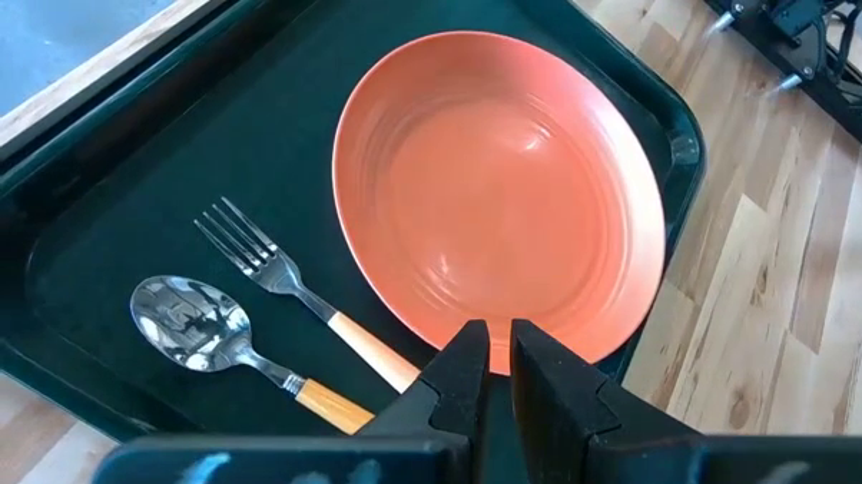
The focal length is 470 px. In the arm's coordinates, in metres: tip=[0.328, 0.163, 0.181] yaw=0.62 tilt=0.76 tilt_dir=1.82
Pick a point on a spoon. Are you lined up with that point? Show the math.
Spoon: at (192, 322)
Going straight down, the gripper lands at: (377, 395)
Gap right in the image ≈ -0.102 m
Gap up in the image ≈ 0.034 m
Image right, in the arm's axes = (cos(yaw), sin(yaw)) = (cos(0.62), sin(0.62)) = (0.814, 0.581)
Image up, in the arm's axes = (-sin(yaw), cos(yaw)) = (-0.581, 0.814)
Move = gap right × image right + gap up × image up = -0.102 × (0.814, 0.581) + 0.034 × (-0.581, 0.814) = (-0.103, -0.032) m
Target = tip + move = (0.328, 0.163) + (-0.103, -0.032) = (0.225, 0.131) m
Length of the move = √((-0.103)² + (-0.032)²) = 0.108 m
Lined up (within 0.02 m)? 0.108 ≥ 0.02, so no
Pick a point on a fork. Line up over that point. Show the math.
Fork: at (268, 267)
Going straight down, the gripper lands at: (377, 395)
Gap right in the image ≈ -0.071 m
Gap up in the image ≈ 0.071 m
Image right, in the arm's axes = (cos(yaw), sin(yaw)) = (cos(0.62), sin(0.62)) = (0.814, 0.581)
Image up, in the arm's axes = (-sin(yaw), cos(yaw)) = (-0.581, 0.814)
Move = gap right × image right + gap up × image up = -0.071 × (0.814, 0.581) + 0.071 × (-0.581, 0.814) = (-0.099, 0.017) m
Target = tip + move = (0.328, 0.163) + (-0.099, 0.017) = (0.229, 0.180) m
Length of the move = √((-0.099)² + 0.017²) = 0.100 m
Lined up to begin with (within 0.02 m)? 0.100 ≥ 0.02, so no
